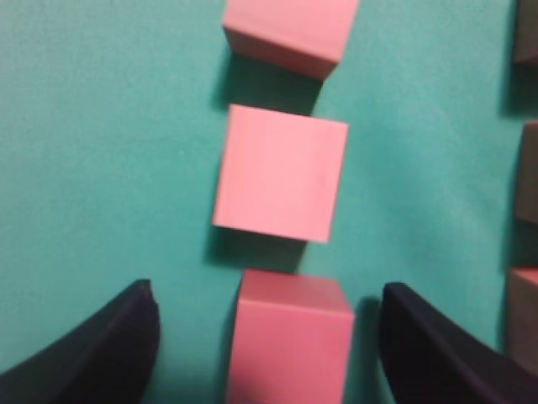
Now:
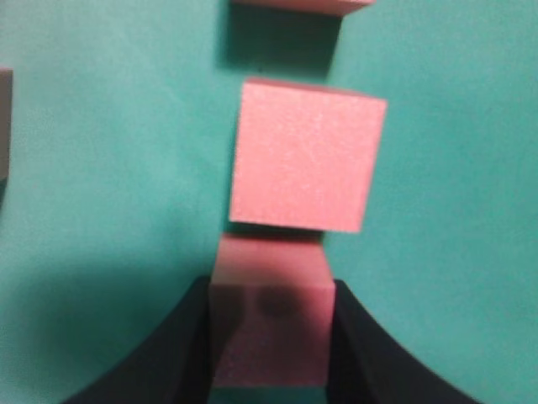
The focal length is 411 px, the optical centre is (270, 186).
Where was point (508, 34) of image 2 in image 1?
out of view
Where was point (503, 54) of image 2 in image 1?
out of view
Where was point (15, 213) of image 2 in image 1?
[319, 248]
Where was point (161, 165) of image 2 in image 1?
[449, 199]
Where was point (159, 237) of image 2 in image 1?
[443, 268]
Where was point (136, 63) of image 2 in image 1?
[434, 112]
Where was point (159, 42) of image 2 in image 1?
[454, 94]
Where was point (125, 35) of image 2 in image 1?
[427, 90]
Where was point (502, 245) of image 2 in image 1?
out of view
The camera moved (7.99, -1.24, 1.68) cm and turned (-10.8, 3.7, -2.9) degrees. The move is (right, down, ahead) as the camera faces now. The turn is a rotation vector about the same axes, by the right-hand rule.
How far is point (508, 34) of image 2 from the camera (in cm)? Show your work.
Match in image 1: out of view, so can't triangulate
Depth ≈ 11.3 cm
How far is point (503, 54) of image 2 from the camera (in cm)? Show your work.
Match in image 1: out of view, so can't triangulate
Depth ≈ 11.5 cm
